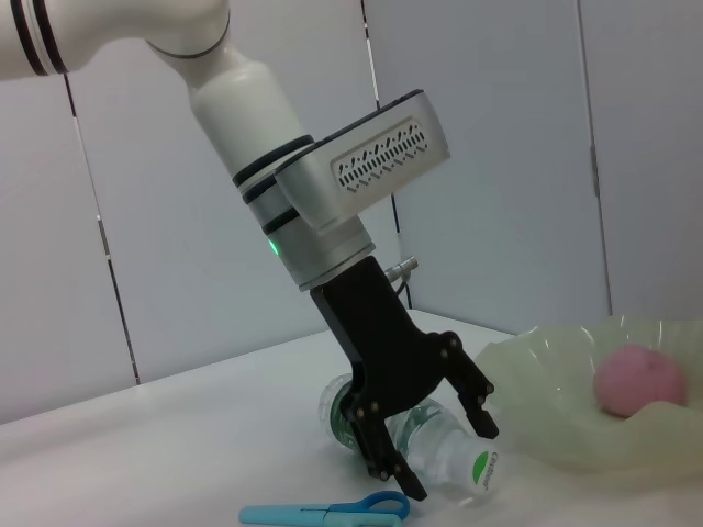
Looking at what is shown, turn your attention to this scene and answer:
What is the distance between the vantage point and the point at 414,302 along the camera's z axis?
1003 mm

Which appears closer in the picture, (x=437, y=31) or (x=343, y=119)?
(x=437, y=31)

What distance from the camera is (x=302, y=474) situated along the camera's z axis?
0.530 m

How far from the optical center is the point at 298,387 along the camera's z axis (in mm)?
739

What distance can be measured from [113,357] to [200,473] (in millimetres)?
332

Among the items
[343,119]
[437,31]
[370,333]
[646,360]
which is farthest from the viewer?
[343,119]

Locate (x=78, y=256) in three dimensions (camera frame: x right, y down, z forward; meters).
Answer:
(-0.340, -0.010, 0.813)

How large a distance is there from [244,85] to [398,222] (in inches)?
23.13

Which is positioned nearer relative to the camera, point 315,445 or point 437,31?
point 315,445

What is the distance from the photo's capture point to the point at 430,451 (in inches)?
18.10

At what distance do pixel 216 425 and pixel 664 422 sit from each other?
41.7cm

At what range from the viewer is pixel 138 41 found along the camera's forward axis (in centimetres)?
81.8

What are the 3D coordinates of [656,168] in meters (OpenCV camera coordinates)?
(0.249, -0.081, 0.563)

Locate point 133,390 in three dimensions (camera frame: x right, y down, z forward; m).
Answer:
(-0.279, 0.156, 0.830)

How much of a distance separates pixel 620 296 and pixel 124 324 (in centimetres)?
58.3

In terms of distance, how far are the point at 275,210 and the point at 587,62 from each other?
34.6cm

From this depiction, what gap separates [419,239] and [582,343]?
1.272 ft

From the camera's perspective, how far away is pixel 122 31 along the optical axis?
0.407 m

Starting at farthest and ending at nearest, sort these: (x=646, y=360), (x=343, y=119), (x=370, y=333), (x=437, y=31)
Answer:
(x=343, y=119) → (x=437, y=31) → (x=646, y=360) → (x=370, y=333)

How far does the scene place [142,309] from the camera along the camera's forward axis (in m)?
0.852

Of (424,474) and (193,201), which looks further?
(193,201)

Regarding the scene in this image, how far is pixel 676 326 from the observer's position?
0.568m

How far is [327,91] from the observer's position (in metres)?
0.928
